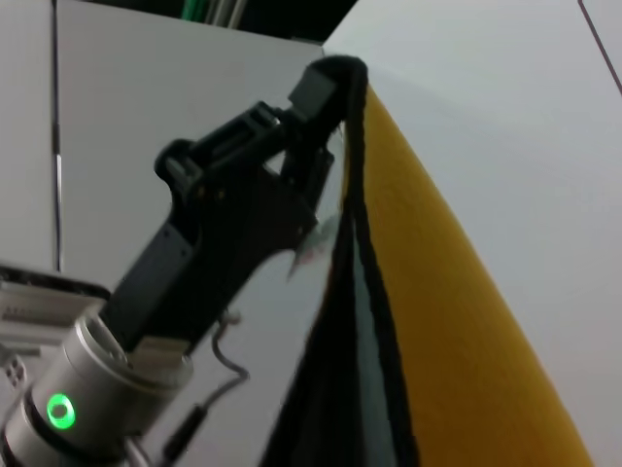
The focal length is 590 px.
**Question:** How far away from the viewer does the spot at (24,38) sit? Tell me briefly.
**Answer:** Looks like 744 mm.

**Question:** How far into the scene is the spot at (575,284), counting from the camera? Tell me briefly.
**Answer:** Roughly 570 mm.

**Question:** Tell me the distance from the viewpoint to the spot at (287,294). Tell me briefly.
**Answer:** I'd estimate 734 mm.

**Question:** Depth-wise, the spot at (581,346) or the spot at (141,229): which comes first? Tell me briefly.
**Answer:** Looks like the spot at (581,346).

